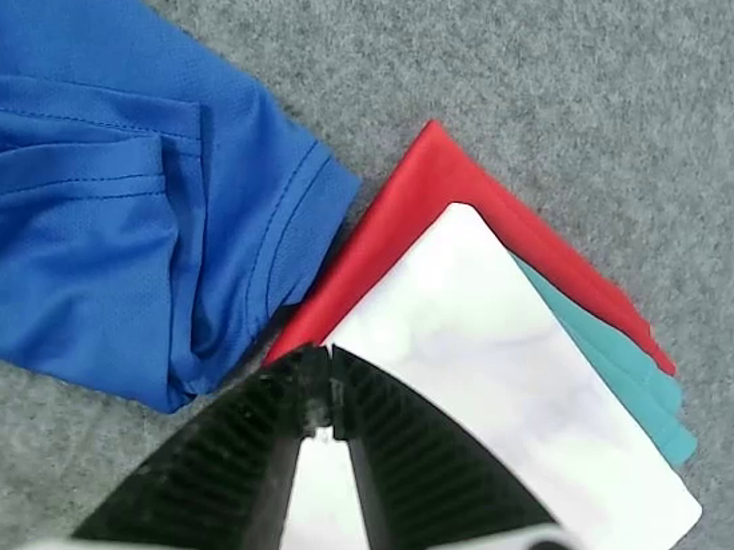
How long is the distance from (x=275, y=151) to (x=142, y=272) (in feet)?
0.208

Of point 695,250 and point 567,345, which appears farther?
point 695,250

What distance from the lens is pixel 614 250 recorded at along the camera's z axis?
0.304 metres

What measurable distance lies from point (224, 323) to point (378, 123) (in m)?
0.103

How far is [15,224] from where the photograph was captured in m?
0.206

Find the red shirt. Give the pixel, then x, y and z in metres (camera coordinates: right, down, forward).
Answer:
(418, 208), at (0.021, -0.027, 0.250)

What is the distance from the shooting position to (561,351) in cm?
23.5

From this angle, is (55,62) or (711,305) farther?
(711,305)

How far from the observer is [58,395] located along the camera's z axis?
0.225 metres

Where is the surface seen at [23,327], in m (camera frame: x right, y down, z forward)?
(-0.116, 0.018, 0.206)

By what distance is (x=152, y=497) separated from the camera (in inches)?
3.45

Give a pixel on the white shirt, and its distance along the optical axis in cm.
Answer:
(485, 370), 22.7 cm

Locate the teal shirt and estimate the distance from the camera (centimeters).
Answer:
[631,383], 26.1 centimeters

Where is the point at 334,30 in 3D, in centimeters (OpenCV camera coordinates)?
(-1.3, -9.7, 24.2)

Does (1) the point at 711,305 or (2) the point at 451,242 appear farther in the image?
(1) the point at 711,305

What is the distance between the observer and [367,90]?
9.82 inches

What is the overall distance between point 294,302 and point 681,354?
8.83 inches

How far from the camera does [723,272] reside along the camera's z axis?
1.087 feet

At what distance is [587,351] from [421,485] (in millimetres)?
186

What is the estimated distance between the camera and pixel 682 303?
0.324 metres
